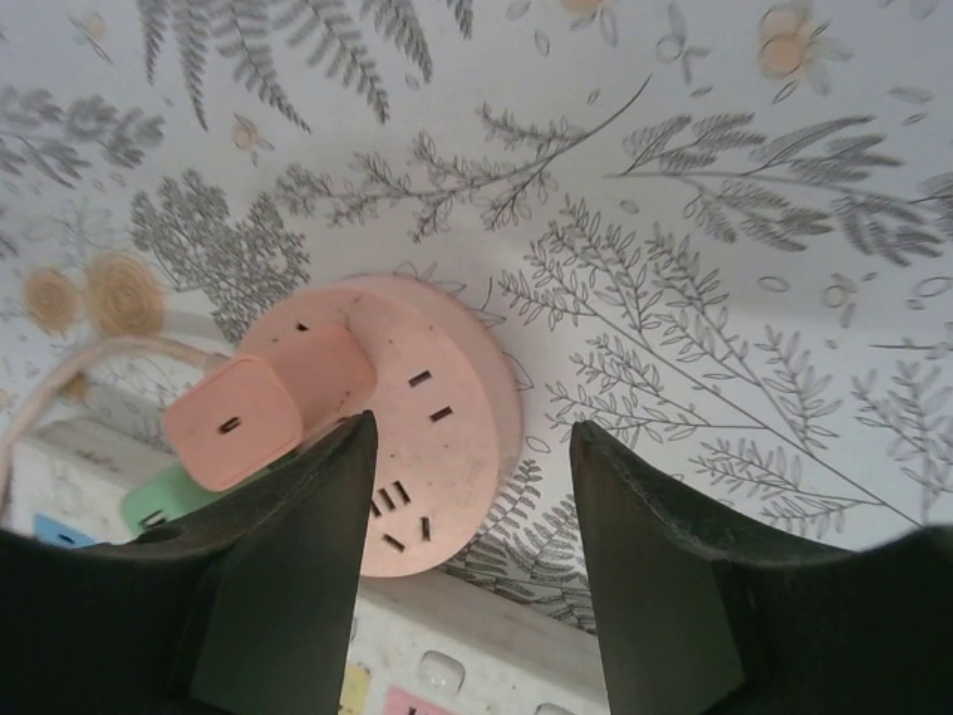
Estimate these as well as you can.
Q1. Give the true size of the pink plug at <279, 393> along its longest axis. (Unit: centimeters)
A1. I'd say 5.7 cm.

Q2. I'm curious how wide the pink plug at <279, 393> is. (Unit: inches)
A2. Just about 1.0 in.

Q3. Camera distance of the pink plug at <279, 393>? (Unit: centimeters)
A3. It's about 14.4 cm away.

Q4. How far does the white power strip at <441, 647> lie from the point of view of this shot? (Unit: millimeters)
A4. Around 198 mm.

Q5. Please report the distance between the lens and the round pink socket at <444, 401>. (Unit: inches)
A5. I'd estimate 7.0 in.

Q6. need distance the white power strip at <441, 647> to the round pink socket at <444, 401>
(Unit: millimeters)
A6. It's about 87 mm.

